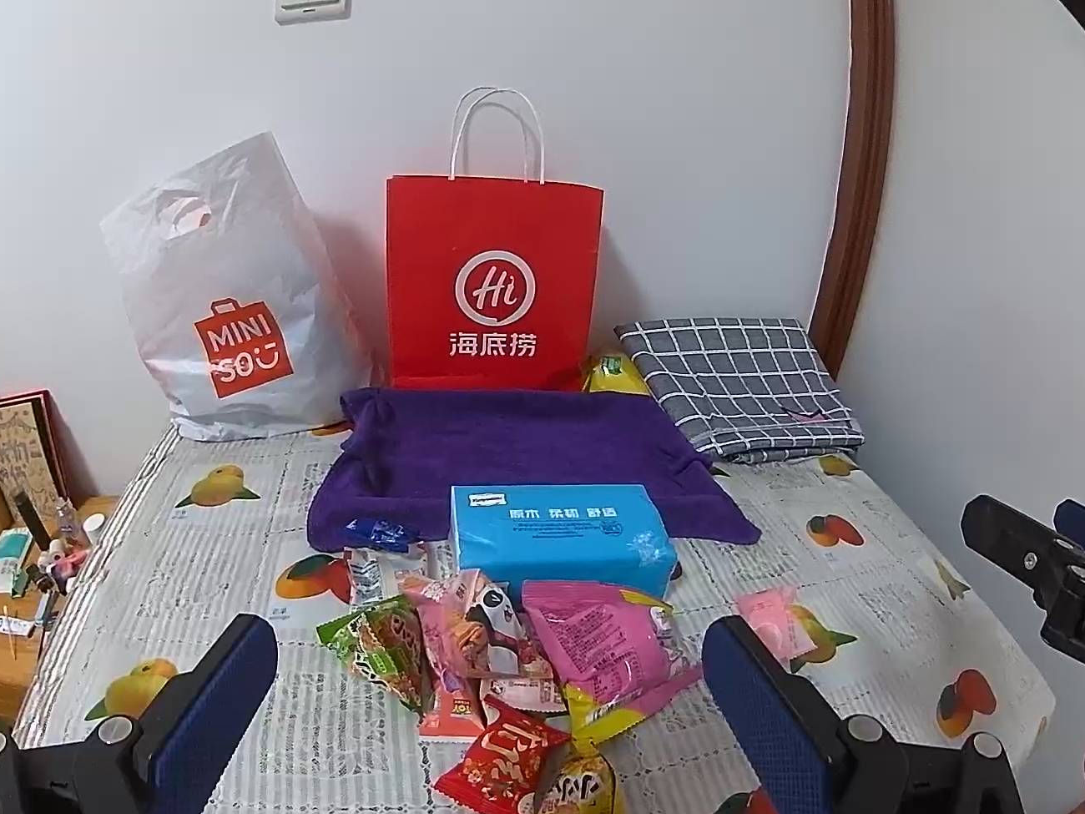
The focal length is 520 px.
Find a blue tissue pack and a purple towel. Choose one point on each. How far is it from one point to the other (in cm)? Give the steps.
Blue tissue pack: at (510, 532), depth ~ 34.3 cm
Purple towel: at (413, 445), depth ~ 52.8 cm
Gap across the image ~ 11.5 cm
Depth gap = 52.8 - 34.3 = 18.5 cm
Straight-line distance = sqrt(gap across the image**2 + depth gap**2) = sqrt(11.5**2 + 18.5**2) = 21.8 cm
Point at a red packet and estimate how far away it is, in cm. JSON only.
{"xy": [497, 776], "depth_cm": 23.3}
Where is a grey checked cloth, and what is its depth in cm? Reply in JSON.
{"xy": [751, 392], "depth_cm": 61.8}
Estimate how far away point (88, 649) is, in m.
0.279
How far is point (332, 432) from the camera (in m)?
0.549
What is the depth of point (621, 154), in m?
0.543
